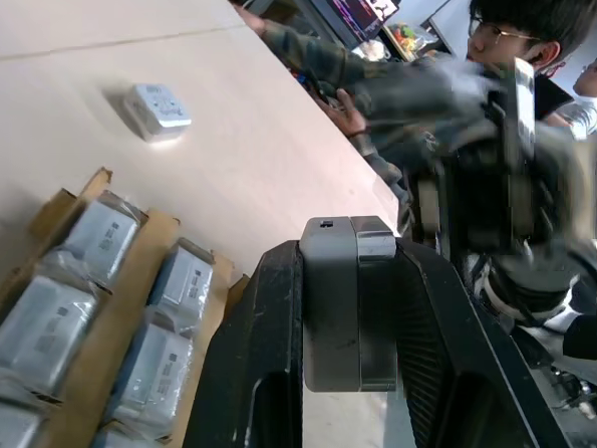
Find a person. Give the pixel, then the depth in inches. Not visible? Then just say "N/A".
x=508, y=41, 30.0 inches
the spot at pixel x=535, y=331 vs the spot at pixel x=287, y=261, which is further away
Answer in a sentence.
The spot at pixel x=535, y=331 sits farther back.
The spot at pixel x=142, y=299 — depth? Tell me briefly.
Roughly 7.5 inches.
